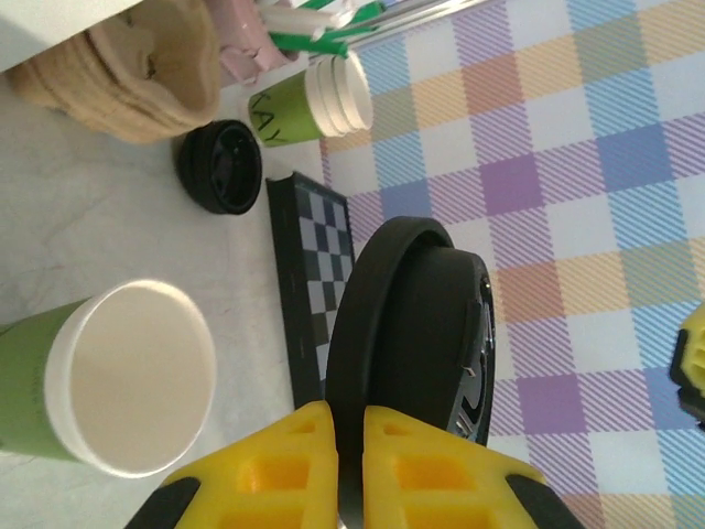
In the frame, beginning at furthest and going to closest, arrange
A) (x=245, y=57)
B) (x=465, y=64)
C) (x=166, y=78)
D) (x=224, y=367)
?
(x=465, y=64) > (x=224, y=367) > (x=245, y=57) > (x=166, y=78)

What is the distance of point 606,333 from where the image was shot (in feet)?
2.106

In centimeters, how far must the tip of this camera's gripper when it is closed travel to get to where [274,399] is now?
41.9

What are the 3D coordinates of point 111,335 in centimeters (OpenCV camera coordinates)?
(-12.0, 3.6, 21.9)

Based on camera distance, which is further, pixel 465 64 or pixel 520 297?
pixel 465 64

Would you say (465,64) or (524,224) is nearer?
(524,224)

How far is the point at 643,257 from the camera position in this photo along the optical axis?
2.065 ft

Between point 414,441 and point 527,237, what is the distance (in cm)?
67.9

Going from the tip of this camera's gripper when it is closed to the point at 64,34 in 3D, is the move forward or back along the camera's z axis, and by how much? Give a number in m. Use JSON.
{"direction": "forward", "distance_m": 0.094}

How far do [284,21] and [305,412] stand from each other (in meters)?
0.341

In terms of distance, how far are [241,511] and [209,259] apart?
38.6cm

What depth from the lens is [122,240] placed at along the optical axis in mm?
329

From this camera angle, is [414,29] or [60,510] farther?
[414,29]

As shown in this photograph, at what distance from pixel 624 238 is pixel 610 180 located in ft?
0.298

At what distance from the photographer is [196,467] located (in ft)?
0.214

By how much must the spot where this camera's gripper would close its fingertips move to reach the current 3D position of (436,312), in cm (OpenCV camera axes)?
(2.0, -2.4, 0.8)

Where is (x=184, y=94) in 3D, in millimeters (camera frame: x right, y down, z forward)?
(-111, -118, 296)

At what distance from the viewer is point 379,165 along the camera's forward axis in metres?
0.784

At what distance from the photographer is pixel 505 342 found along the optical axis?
0.692m

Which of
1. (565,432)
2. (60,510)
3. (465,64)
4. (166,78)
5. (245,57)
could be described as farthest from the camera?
(465,64)

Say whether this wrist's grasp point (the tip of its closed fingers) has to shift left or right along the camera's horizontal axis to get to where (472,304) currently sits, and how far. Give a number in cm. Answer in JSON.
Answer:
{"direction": "right", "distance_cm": 2.8}

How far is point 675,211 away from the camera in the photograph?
61.8 cm

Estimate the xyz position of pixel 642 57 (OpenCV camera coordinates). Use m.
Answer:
(0.446, -0.313, 0.644)

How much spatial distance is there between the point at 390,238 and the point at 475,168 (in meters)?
0.669

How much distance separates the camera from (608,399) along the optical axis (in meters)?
0.636

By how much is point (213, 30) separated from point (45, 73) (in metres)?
0.122

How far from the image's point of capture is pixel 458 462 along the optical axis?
68 millimetres
